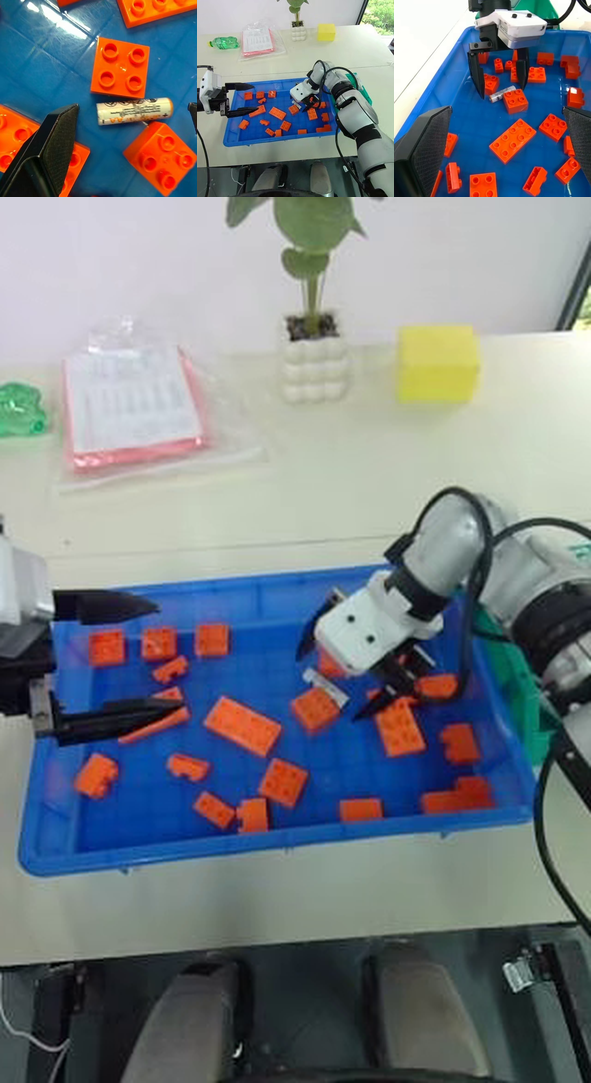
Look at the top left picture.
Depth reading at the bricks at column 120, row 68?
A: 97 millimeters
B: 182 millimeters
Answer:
A
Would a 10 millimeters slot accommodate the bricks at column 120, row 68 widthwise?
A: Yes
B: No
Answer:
B
